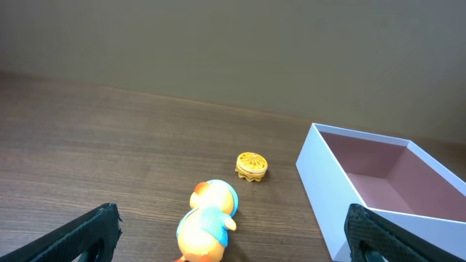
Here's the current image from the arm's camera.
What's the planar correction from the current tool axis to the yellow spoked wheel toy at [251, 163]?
30 millimetres right, 143 millimetres down

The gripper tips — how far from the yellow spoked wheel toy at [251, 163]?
~291 millimetres

